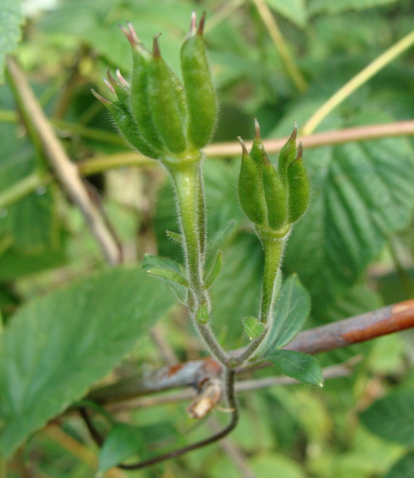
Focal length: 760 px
Operator: The seed pod cluster at pixel (x=165, y=98) less wide than 3.6 centimetres? Return a boolean.
Robot: True
Operator: Before I go further, how long is the green seed pod at pixel (x=198, y=86)?
Robot: 1.7 centimetres.
Operator: Measure the width of the green plant stalk at pixel (x=194, y=237) from the image.
Robot: 0.3 centimetres.
Operator: Give your best guess for how wide the green bract leaf at pixel (x=289, y=313) is.
Robot: 0.6 centimetres.
